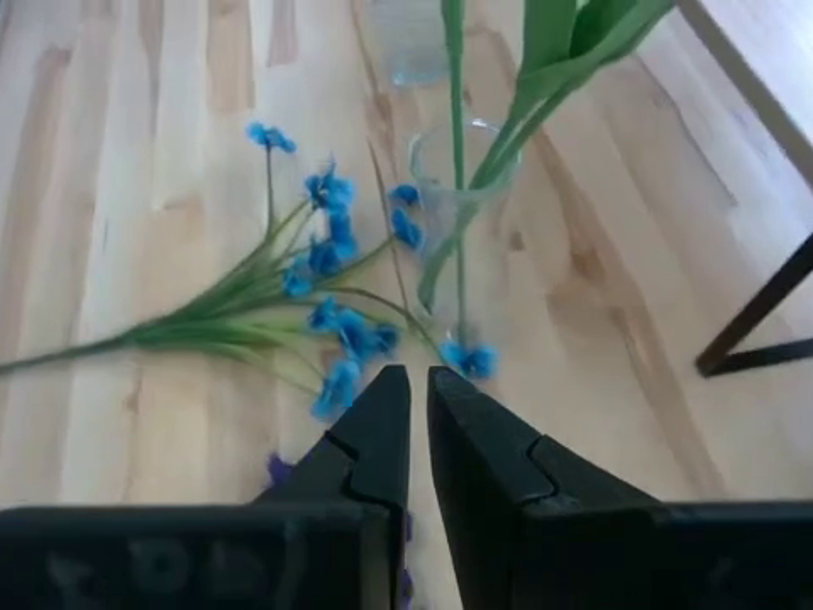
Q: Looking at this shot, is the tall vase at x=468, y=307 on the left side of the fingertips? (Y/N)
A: N
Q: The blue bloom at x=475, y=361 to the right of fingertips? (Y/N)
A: Y
